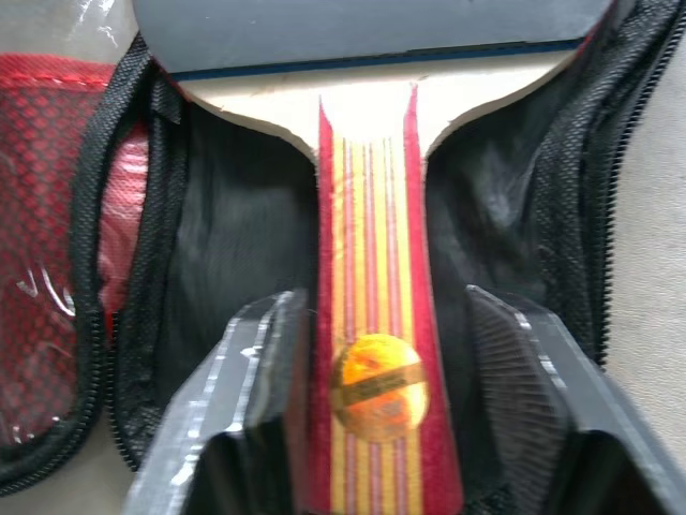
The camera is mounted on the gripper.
When you look at this picture and think about how far things are from the camera, which would you say is nearer, pixel (170, 104) or pixel (341, 184)? -> Pixel (341, 184)
distance from camera to pixel (323, 322)? -> 94 millimetres
Which one's further back, pixel (631, 38) or pixel (421, 398)? -> Pixel (631, 38)
Which one is less deep in the scene, pixel (208, 372) or pixel (599, 74)? -> Pixel (208, 372)
